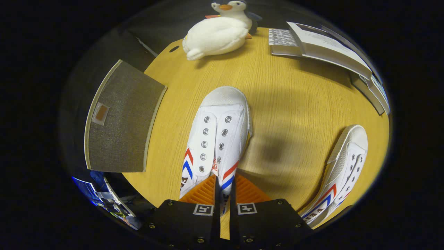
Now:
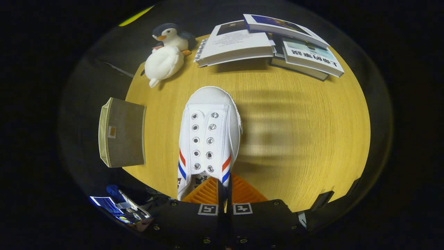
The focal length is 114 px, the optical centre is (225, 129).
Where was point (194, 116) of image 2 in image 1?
moved
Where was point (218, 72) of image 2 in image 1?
[300, 69]
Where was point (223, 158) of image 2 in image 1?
moved
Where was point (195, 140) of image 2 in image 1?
moved
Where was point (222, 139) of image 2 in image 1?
moved
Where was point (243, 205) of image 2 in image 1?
on the gripper
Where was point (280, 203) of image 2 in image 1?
on the gripper
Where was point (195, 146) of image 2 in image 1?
moved
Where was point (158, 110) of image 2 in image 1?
[188, 97]
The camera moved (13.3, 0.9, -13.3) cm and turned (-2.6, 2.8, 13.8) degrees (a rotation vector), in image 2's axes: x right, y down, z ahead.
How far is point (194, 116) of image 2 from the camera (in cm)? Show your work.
In image 1: it moved, so can't triangulate
Depth by eye: about 13.4 cm
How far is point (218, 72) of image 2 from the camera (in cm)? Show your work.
In image 1: (300, 69)
Lens distortion: too large to triangulate
Depth by eye: about 30.3 cm
